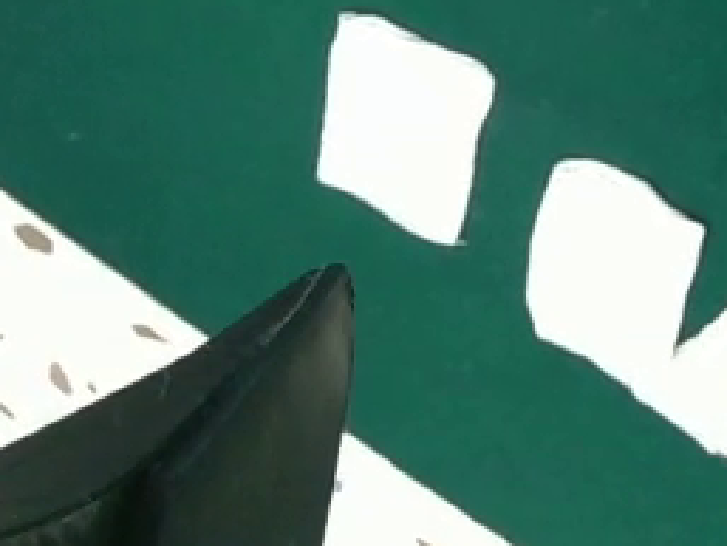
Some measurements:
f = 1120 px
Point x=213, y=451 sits 0.095 meters from the camera.
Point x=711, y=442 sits 0.352 meters from the camera.
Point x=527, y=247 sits 0.342 meters from the camera.
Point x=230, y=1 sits 0.344 meters from the camera.
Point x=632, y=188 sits 0.309 meters from the camera.
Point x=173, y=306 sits 0.450 meters from the camera.
